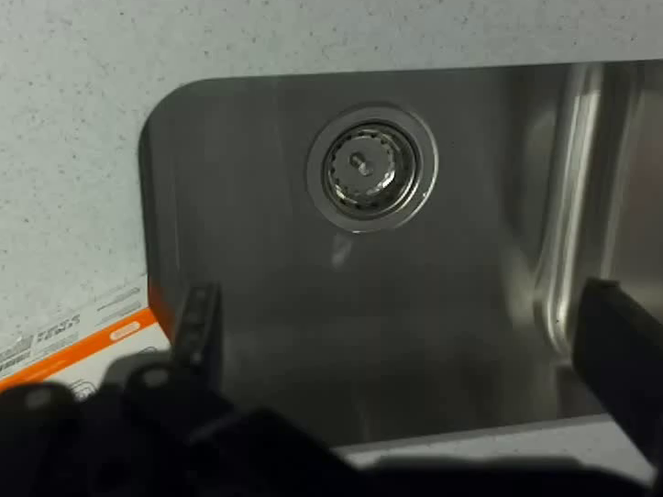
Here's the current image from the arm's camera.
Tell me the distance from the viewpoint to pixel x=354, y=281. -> 43.1 centimetres.
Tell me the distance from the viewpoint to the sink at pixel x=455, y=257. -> 44.3 centimetres.
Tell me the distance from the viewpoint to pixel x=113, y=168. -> 36.3 centimetres.
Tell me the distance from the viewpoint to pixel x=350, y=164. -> 40.0 centimetres.
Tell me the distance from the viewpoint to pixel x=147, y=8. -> 33.5 centimetres.
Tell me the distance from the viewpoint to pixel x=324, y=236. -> 41.4 centimetres.
